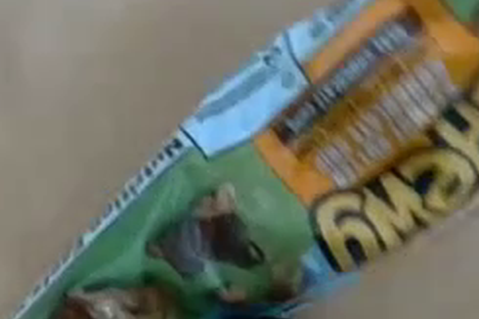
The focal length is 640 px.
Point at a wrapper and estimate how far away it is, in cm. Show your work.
Location: (411, 98)
Opposite edges: (209, 93), (341, 280)
Size in pixels = sqrt((341 - 209)^2 + (280 - 93)^2) = 229 px
True size: about 3.2 cm
Depth = focal length * true size / size in pixels = 640 * 3.2 / 229 = 8.9 cm
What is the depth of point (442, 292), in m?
0.106
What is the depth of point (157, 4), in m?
0.094
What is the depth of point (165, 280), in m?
0.091
